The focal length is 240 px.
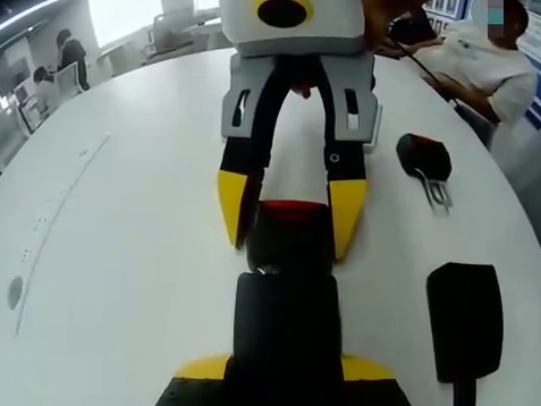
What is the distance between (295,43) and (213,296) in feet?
0.55

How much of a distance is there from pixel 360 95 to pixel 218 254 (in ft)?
0.46

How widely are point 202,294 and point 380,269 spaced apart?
0.12 m

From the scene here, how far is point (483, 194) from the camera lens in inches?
7.75

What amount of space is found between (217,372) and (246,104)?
155 mm

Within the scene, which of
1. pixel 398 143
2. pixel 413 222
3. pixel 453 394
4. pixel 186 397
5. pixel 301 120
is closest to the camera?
pixel 186 397

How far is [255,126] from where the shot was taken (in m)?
0.15

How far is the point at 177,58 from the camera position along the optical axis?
614 millimetres

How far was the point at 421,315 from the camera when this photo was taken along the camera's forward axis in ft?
0.40

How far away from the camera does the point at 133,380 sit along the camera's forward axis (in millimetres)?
101

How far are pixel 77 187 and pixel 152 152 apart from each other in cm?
10.9

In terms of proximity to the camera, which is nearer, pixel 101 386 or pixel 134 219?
pixel 101 386

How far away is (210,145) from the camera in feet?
0.81

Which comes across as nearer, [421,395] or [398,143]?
[421,395]

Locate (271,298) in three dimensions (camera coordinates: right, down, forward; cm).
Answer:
(0.0, 4.4, 10.6)

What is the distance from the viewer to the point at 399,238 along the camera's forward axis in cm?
16.3

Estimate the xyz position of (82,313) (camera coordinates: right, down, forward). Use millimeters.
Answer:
(-147, 76, 129)

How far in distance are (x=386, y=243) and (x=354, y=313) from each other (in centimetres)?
6.0

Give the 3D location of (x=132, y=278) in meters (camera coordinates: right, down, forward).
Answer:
(-0.102, 0.051, 0.149)

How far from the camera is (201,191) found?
7.96 inches

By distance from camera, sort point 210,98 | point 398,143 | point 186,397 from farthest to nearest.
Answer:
point 210,98 > point 398,143 > point 186,397

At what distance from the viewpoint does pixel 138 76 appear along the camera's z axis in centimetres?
53.6

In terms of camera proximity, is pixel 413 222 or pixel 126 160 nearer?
pixel 413 222
